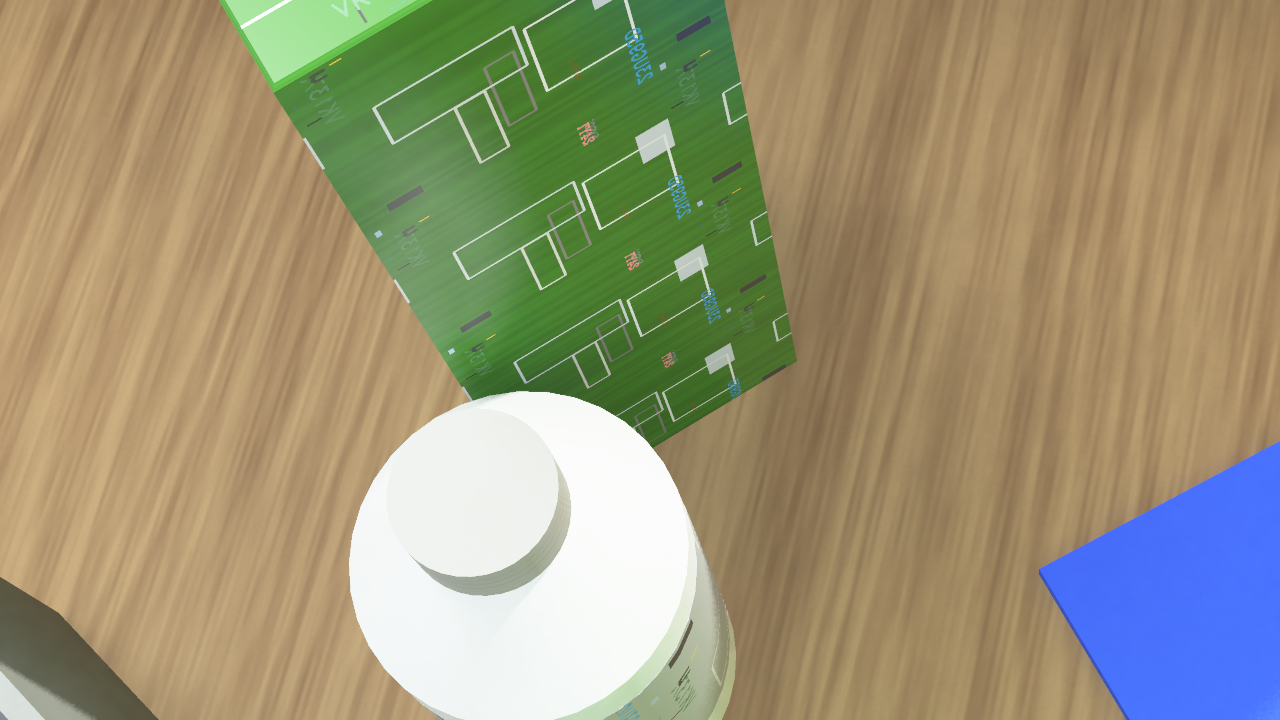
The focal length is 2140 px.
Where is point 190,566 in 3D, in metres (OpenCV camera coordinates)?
(-0.107, 0.049, 0.509)

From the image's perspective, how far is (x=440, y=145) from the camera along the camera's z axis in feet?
1.115

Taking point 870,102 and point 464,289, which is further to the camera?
point 870,102

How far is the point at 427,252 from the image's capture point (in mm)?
367

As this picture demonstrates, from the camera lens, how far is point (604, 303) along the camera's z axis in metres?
0.422

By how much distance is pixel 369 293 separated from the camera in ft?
1.732

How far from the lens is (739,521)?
49.4cm

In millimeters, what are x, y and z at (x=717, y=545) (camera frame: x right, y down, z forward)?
(18, 43, 493)

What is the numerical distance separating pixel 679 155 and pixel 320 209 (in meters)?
0.175

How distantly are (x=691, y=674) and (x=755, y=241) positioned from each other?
3.47 inches

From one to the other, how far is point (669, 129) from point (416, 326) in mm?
162

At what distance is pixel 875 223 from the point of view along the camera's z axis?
1.692ft

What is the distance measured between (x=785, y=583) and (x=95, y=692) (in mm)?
153

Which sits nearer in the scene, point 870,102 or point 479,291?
point 479,291

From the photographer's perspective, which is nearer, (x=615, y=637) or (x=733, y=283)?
(x=615, y=637)

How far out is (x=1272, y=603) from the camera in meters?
0.467

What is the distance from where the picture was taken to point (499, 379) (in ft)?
1.396
